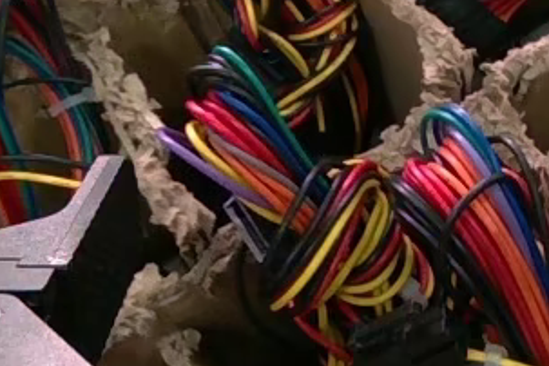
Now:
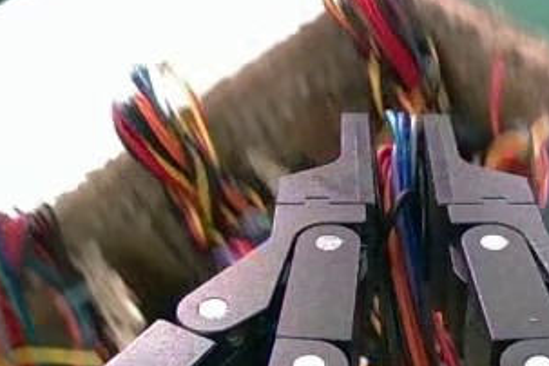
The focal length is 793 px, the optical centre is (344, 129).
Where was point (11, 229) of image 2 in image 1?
out of view
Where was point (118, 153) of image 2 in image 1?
out of view
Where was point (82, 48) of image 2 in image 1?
out of view
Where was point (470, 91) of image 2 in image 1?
out of view
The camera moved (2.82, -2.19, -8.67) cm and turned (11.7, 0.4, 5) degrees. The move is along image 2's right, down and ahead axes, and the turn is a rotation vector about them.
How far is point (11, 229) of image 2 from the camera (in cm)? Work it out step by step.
Same point in image 1: out of view, so can't triangulate
Depth ≈ 27.8 cm
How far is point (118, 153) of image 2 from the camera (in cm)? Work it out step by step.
Same point in image 1: out of view, so can't triangulate
Depth ≈ 31.4 cm
